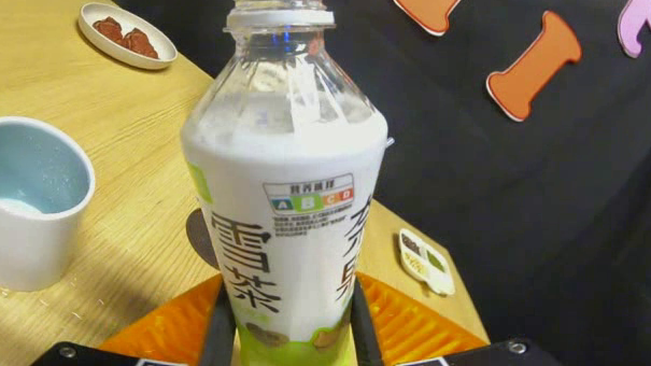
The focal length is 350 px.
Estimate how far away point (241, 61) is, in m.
0.092
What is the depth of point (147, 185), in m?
0.336
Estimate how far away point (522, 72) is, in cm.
65.8
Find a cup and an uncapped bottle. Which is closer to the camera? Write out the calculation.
Cup: pixel (20, 199), depth ≈ 19.4 cm
Uncapped bottle: pixel (284, 195), depth ≈ 8.1 cm
Compare the depths: 8.1 < 19.4
Answer: uncapped bottle
